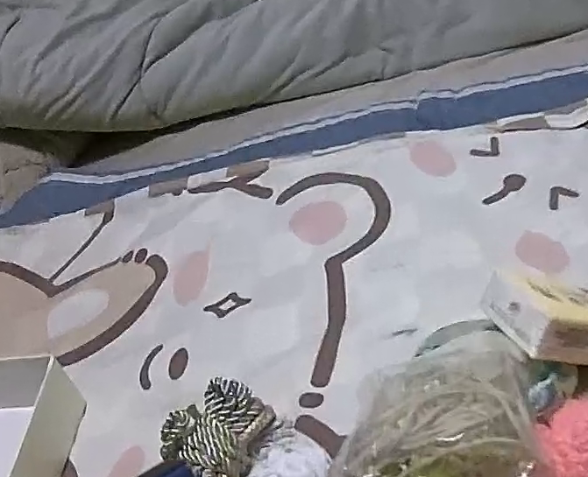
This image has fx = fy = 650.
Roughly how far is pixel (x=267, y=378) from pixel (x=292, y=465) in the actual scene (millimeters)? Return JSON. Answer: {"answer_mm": 102}
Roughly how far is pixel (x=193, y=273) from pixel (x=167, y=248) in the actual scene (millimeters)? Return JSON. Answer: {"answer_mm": 47}
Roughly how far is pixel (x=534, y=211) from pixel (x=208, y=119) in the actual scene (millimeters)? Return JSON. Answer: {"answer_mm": 442}
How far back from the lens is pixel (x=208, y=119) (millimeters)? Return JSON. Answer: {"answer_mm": 763}
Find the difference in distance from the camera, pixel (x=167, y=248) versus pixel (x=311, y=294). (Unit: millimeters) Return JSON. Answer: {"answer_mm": 95}
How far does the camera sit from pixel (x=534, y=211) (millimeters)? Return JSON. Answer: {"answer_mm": 432}
